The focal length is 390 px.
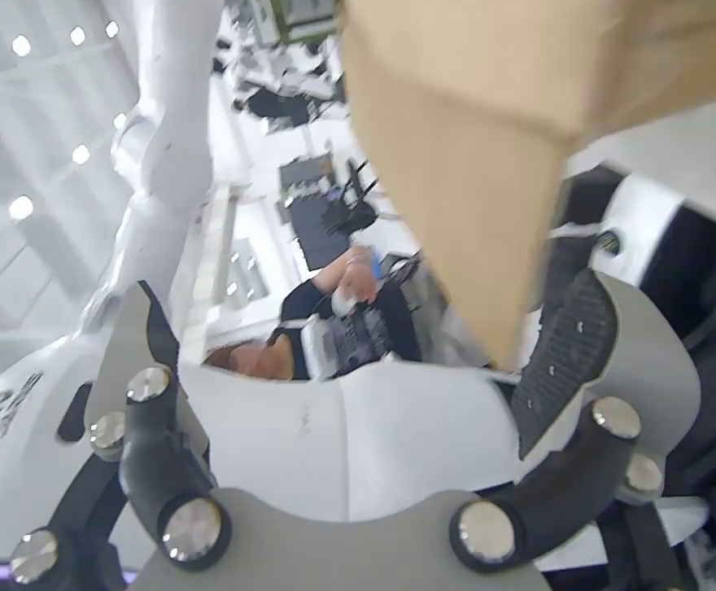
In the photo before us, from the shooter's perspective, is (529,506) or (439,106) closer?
(529,506)

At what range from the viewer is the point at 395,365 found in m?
0.507

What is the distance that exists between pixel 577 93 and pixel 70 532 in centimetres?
14.3

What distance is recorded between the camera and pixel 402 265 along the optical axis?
50.22 inches

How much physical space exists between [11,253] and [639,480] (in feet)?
18.810

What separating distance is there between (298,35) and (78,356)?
1.755 m

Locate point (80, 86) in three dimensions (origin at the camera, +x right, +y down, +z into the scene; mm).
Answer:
(-3938, -2938, 5106)

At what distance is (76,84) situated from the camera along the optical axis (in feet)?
16.455

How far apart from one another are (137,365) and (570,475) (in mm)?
92

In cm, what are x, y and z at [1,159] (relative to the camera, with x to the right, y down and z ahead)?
(-399.0, -150.0, 403.4)

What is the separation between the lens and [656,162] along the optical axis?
24.7 centimetres

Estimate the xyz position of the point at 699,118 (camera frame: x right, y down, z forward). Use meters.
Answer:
(0.205, -0.105, 0.208)

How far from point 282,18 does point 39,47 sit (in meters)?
5.140

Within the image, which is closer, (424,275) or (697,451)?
(697,451)

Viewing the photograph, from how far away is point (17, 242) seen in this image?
4261 mm

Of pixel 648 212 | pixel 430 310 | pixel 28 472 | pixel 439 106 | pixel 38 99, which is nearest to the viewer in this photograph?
pixel 439 106

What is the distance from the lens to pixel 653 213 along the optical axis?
21.90 inches

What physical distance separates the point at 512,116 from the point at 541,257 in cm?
4.8

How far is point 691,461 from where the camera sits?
1.905 feet

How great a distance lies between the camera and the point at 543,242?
0.126m

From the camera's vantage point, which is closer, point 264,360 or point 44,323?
point 264,360

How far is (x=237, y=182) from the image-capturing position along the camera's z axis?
21.689ft

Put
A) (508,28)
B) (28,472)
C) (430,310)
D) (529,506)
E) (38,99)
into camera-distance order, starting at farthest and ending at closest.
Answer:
(38,99), (430,310), (28,472), (508,28), (529,506)
